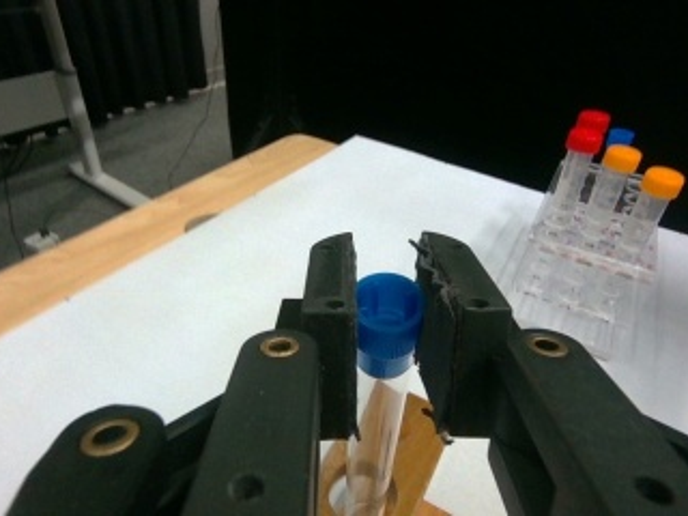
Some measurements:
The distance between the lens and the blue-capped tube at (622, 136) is 345mm.
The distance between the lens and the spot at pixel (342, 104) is 1322mm.
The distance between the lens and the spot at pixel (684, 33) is 718mm.
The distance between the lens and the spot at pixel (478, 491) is 242mm.
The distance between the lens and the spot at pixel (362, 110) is 1275mm.
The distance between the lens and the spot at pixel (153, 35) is 2184mm.
